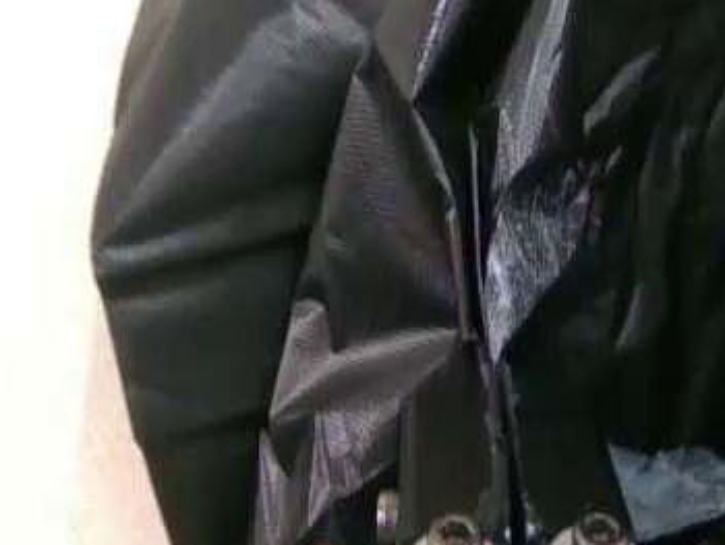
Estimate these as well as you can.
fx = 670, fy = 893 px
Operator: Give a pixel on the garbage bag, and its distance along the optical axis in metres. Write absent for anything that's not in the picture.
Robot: column 388, row 237, 0.13 meters
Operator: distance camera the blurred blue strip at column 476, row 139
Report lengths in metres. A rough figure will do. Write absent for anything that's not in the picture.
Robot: absent
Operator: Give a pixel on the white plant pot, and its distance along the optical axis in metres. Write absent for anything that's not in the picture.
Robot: absent
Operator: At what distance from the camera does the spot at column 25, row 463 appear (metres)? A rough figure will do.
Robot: Roughly 0.23 meters.
